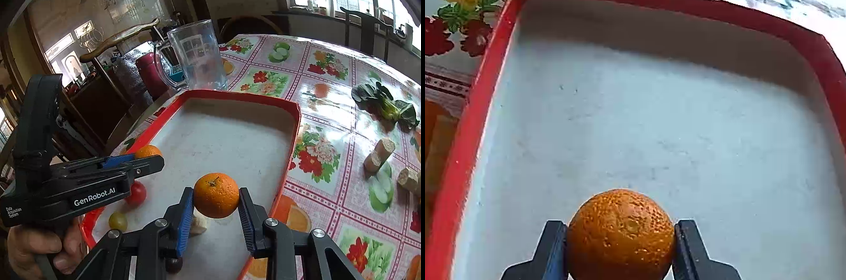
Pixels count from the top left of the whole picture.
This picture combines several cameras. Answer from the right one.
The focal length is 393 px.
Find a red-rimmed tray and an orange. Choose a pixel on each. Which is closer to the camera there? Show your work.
Red-rimmed tray: pixel (843, 76), depth ≈ 21.9 cm
Orange: pixel (620, 244), depth ≈ 10.4 cm
Comparison: 10.4 < 21.9
Closer to the camera: orange
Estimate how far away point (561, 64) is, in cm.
20.9
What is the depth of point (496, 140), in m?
0.173
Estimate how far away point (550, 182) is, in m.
0.170
